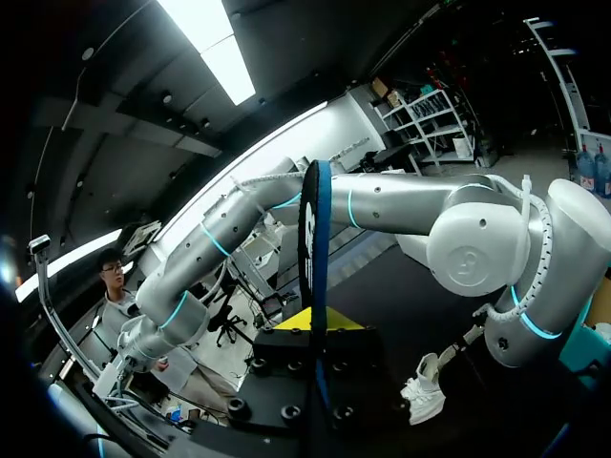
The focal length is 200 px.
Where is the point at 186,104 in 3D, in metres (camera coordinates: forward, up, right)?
(2.082, 2.010, -2.053)

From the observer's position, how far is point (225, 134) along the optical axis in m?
4.08

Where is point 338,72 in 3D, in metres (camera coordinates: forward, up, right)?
(3.951, 4.212, 0.479)

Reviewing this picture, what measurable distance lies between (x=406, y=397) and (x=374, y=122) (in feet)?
17.36

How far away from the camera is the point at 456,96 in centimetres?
183.2

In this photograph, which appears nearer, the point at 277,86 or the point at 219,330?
the point at 219,330

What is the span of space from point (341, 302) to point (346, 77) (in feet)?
17.81

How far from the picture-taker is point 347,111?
438.7 centimetres

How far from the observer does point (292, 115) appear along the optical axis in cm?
419.7

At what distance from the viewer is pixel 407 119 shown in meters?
3.88

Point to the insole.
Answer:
(313, 247)

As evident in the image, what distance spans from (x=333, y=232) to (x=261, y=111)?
4146mm

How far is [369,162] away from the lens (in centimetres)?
369.1

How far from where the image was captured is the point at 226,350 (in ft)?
7.81

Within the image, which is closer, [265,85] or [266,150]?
[265,85]

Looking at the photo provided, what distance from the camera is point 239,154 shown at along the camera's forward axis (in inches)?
165.97

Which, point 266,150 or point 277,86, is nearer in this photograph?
point 277,86

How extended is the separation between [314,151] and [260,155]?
1314 millimetres
